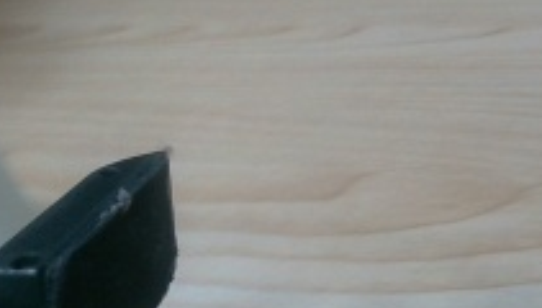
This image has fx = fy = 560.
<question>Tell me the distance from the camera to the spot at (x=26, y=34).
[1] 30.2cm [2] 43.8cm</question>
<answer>1</answer>
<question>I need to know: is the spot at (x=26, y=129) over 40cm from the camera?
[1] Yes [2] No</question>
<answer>2</answer>
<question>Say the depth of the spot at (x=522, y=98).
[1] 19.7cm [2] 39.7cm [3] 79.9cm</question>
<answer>1</answer>
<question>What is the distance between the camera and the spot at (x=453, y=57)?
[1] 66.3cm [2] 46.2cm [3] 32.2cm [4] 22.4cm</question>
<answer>4</answer>
